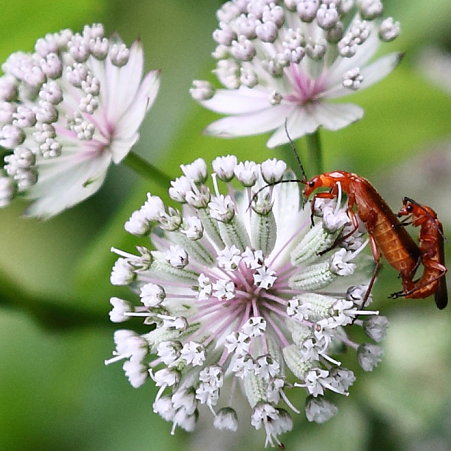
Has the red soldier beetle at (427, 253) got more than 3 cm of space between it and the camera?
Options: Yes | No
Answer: Yes
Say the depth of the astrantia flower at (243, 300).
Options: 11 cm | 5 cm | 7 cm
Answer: 7 cm
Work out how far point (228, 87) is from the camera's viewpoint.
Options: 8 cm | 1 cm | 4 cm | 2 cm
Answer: 8 cm
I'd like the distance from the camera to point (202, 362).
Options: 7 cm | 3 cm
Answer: 7 cm
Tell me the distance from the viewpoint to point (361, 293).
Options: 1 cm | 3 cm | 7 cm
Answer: 7 cm
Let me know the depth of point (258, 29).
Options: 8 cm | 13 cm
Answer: 8 cm
